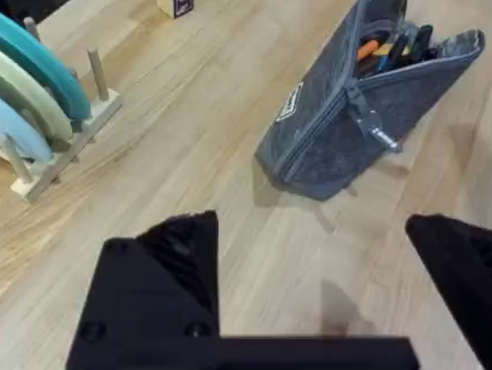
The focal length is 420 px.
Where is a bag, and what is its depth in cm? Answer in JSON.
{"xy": [349, 113], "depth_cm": 31.2}
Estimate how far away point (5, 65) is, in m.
0.265
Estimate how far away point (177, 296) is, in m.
0.107
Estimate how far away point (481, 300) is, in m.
0.126
